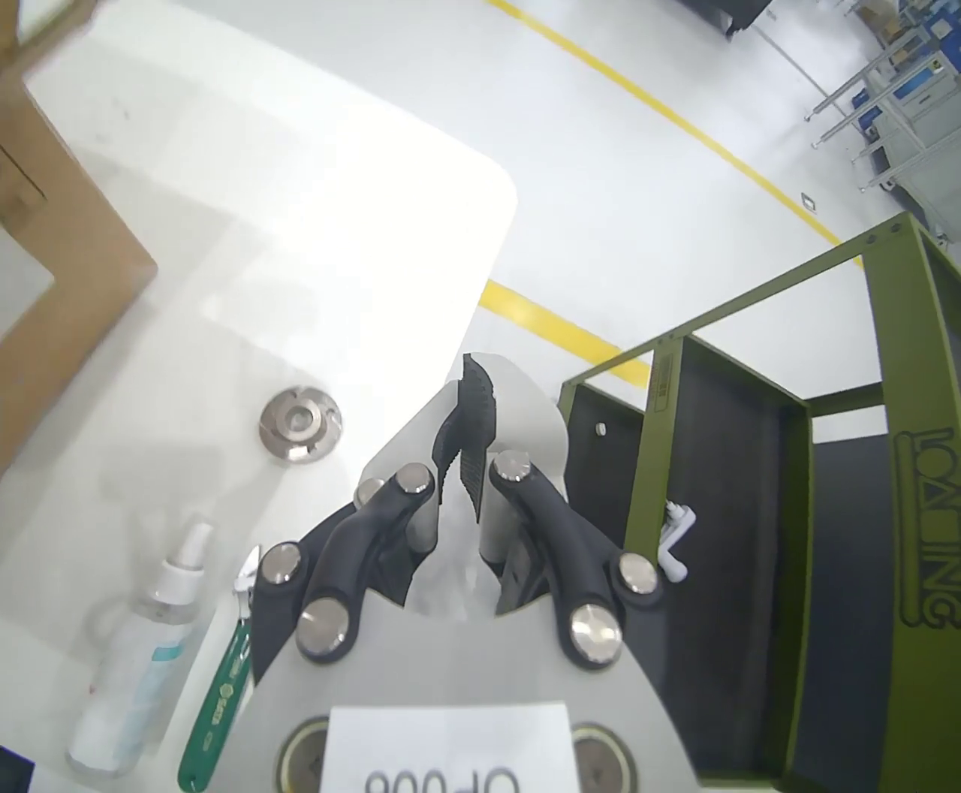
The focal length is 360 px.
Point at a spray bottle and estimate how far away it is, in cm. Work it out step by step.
Pixel: (143, 661)
Edges: (113, 634), (176, 660)
Apparent size = sqrt((176 - 113)^2 + (660 - 634)^2) = 68 px
Actual size ≈ 3.7 cm
Distance = focal length * actual size / apparent size = 360 * 3.7 / 68 = 19.6 cm
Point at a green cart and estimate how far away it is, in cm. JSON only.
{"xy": [751, 526], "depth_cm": 60.7}
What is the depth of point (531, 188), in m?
1.235
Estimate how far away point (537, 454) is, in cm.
9.6
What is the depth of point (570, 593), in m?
0.062
